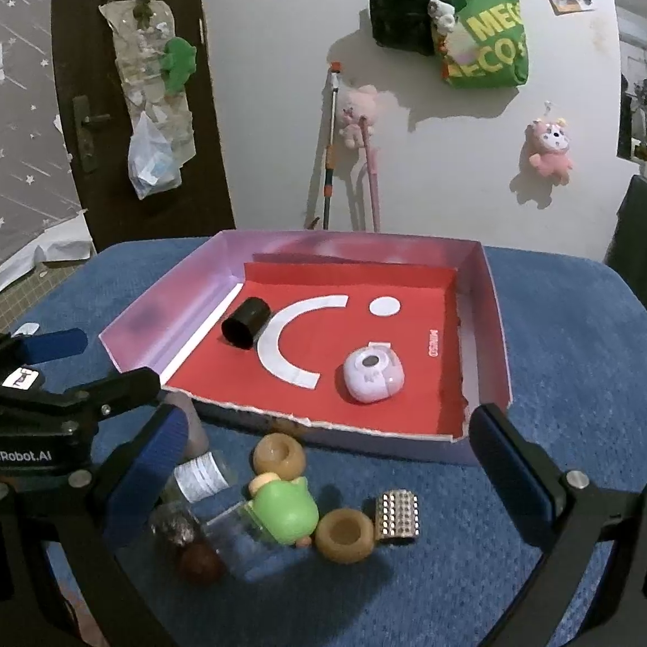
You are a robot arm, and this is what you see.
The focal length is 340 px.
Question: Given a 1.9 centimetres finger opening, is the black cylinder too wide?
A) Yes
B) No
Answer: A

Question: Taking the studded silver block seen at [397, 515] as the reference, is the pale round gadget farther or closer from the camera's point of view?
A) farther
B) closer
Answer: A

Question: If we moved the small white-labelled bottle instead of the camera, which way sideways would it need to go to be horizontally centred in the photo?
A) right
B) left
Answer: A

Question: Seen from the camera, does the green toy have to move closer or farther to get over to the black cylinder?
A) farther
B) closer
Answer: A

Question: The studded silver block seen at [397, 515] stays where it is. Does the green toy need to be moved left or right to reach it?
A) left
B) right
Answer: B

